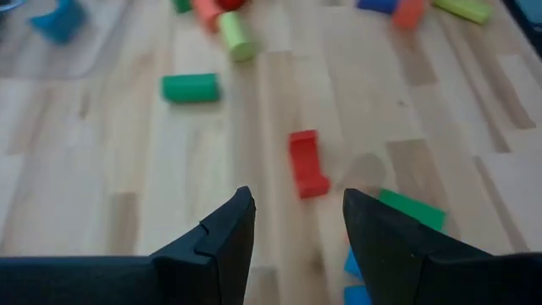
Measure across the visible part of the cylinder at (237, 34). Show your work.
Actual span ≈ 3.2 cm
Edges: (223, 42), (246, 31)
Apparent span = √((246 − 223)² + (42 − 31)²) = 25 px
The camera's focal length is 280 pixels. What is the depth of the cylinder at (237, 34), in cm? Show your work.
Distance = focal length × actual span / apparent span = 280 × 3.2 / 25 = 35.8 cm
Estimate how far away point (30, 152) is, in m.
0.300
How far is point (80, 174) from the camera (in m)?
0.288
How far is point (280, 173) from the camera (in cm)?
28.7
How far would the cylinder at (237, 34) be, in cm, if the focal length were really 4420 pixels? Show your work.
Distance = focal length × actual span / apparent span = 4420 × 3.2 / 25 = 565.8 cm
